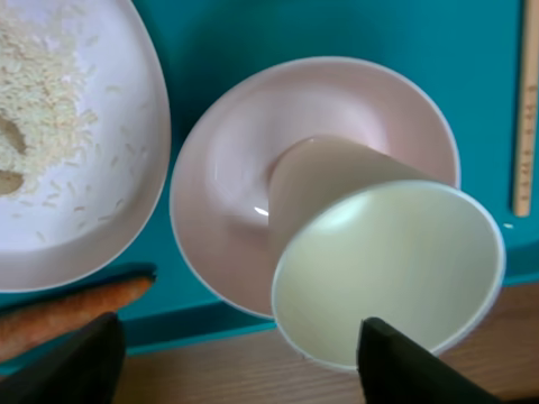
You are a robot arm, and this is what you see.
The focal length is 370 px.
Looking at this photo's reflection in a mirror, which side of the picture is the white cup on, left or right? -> left
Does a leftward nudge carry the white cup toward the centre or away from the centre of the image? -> toward the centre
